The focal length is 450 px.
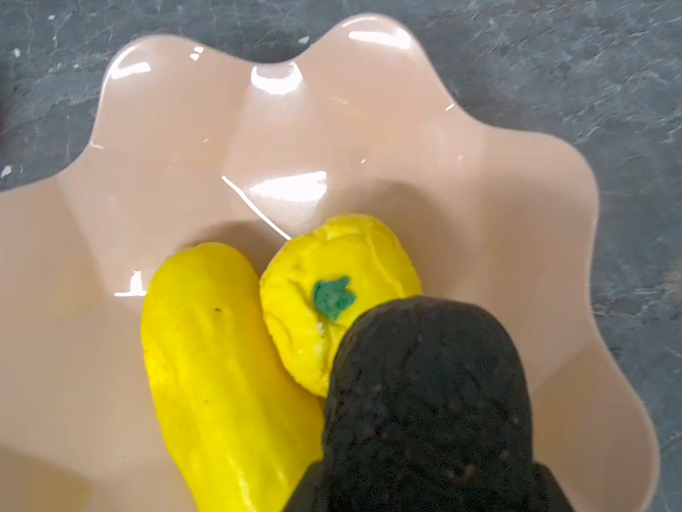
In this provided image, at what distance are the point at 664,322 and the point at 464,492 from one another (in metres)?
0.181

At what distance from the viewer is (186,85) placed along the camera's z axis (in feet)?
0.644

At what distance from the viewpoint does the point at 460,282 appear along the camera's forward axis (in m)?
0.198

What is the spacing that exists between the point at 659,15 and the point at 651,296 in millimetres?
158

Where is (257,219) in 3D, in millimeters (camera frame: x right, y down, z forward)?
(-37, -16, 222)

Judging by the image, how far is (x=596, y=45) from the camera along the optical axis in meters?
0.227

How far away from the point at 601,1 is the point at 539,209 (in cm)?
16.2

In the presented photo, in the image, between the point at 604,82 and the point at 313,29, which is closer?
the point at 604,82

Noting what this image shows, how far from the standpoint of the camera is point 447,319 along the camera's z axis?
83 mm

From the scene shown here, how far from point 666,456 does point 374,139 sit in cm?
18.6

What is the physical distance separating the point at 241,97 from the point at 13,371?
0.127 meters

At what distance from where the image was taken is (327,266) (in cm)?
15.8

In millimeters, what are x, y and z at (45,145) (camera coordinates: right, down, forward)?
(-151, -56, 271)

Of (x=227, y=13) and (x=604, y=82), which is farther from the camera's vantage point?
(x=227, y=13)

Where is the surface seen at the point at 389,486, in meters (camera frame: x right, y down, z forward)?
(0.008, 0.035, 0.075)

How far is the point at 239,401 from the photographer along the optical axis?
6.52 inches

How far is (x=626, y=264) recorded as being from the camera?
201 millimetres

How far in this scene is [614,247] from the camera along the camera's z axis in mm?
203

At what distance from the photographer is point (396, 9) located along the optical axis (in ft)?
0.834

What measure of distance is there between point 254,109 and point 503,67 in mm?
136

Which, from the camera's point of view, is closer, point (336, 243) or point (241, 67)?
point (336, 243)

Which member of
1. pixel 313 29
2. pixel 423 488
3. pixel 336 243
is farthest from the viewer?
pixel 313 29

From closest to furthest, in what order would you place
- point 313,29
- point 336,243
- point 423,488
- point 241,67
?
point 423,488, point 336,243, point 241,67, point 313,29
